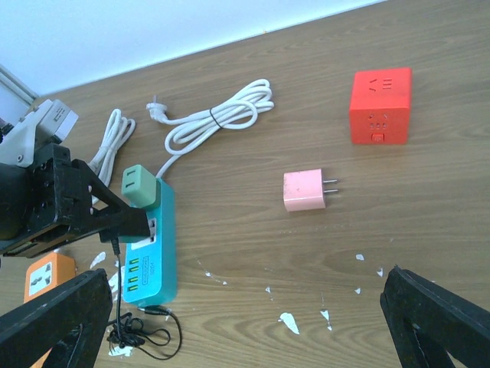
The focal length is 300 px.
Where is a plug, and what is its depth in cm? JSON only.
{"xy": [303, 192], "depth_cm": 31.8}
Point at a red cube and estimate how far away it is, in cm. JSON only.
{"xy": [381, 92], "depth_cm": 31.2}
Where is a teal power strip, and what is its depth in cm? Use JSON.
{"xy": [150, 275], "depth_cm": 32.4}
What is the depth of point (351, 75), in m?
0.42
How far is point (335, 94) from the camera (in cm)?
41.3
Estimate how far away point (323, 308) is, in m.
0.28
